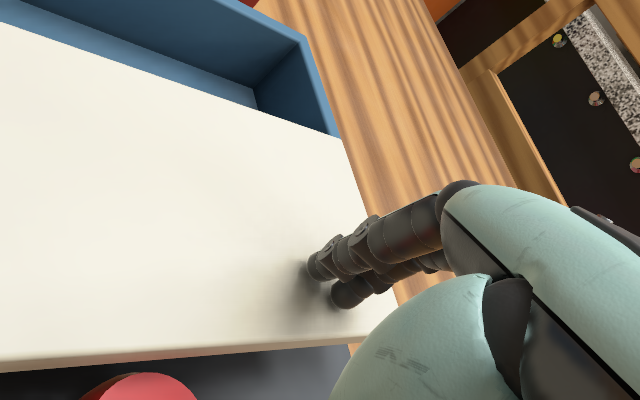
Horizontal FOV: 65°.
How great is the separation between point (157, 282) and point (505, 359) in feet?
0.333

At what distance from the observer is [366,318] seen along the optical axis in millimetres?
200

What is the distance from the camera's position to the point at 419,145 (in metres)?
0.520

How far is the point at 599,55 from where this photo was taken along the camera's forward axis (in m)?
1.312

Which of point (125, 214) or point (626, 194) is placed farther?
point (626, 194)

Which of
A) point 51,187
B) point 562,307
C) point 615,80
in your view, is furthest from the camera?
point 615,80

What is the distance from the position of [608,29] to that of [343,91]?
244.5 cm

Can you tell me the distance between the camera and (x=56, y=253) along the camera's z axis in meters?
0.127

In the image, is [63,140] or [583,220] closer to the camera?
[583,220]

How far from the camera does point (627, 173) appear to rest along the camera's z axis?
4.319 feet

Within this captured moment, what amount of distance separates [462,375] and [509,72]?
66.01 inches

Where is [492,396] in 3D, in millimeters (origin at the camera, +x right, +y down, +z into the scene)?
(24, 28, 71)

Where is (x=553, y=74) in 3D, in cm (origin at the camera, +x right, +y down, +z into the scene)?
(68.9, -37.0, 149.0)

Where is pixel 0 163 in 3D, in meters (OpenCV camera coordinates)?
(-0.081, -0.009, 0.129)

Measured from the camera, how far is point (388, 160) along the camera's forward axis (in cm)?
45.3

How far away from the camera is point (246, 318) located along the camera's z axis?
0.158 m

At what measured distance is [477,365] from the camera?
0.072 m

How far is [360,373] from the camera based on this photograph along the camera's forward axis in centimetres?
8.2

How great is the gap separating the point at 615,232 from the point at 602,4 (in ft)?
2.750

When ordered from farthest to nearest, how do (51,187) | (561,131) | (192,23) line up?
(561,131), (192,23), (51,187)

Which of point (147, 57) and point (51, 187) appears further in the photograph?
point (147, 57)

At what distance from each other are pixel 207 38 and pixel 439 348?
25.4cm

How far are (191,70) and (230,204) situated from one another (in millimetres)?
151
